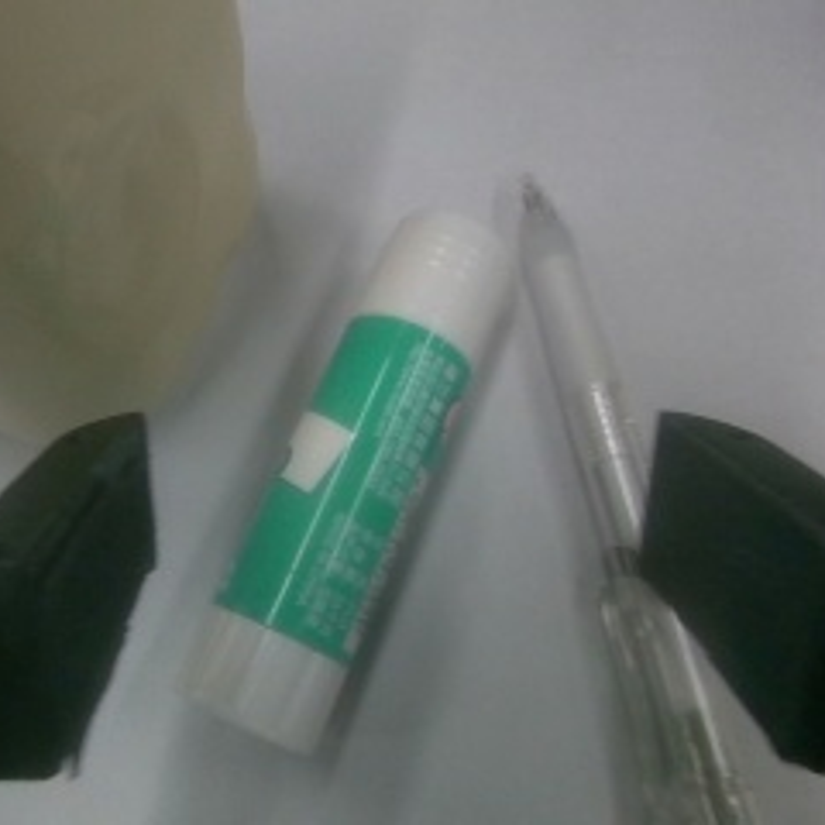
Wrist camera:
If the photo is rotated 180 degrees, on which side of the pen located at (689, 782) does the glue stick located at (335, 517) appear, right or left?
right
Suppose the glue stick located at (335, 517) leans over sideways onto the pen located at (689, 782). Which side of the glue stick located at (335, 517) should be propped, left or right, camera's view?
right
